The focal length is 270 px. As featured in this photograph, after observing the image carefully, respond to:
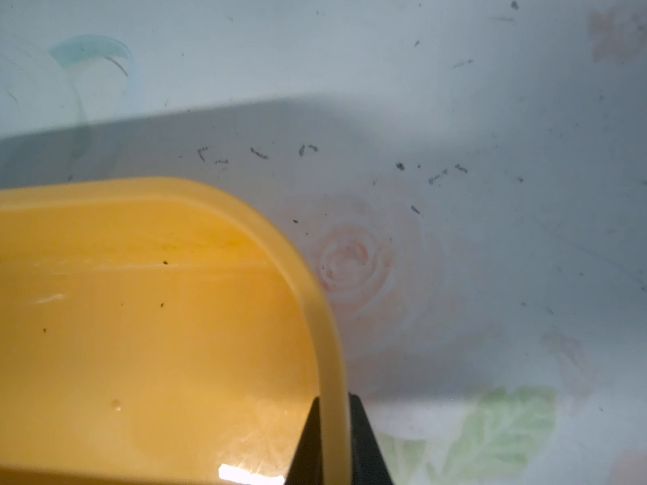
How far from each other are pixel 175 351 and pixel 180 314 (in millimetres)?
17

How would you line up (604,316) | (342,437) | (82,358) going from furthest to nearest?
(82,358)
(604,316)
(342,437)

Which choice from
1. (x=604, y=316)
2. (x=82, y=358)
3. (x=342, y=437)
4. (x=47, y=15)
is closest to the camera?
(x=342, y=437)

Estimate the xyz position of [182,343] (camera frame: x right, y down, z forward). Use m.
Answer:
(-0.067, 0.045, 0.131)

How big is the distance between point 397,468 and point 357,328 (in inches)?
2.31

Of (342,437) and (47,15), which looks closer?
(342,437)

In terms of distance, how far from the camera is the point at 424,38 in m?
0.13

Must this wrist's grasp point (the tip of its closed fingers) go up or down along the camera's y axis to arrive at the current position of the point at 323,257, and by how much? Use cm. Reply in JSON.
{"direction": "up", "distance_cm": 4.7}

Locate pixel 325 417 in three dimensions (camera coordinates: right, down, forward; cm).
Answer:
(0.1, 4.4, 7.2)

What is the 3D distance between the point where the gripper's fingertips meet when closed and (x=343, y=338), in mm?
34

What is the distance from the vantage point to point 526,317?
0.11 meters

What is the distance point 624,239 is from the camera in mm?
110

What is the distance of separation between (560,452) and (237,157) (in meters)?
0.19

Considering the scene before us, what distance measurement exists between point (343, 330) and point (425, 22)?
0.463 feet

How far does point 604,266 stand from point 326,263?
0.12 meters

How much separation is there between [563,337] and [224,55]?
20.3cm

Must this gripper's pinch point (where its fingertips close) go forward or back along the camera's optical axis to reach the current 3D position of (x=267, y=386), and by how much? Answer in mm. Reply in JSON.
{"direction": "forward", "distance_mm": 29}

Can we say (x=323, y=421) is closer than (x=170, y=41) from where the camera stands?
Yes

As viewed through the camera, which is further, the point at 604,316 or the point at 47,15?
the point at 47,15

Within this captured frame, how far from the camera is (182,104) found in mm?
149

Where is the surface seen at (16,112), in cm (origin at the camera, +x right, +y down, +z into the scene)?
(-18.2, -7.2, 16.9)

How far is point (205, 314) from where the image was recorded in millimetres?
130

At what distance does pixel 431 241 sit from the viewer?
0.12m

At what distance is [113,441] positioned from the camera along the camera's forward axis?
5.27 inches

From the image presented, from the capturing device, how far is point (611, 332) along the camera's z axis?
0.11 m

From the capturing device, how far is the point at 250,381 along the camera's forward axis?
12.5cm

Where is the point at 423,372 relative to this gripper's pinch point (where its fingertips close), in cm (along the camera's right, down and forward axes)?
(4.1, 0.0, 2.5)
